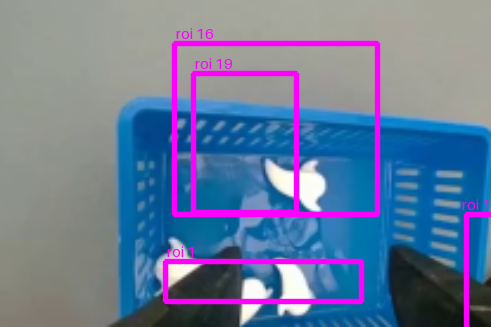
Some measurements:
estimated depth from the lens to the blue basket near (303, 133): 6 in
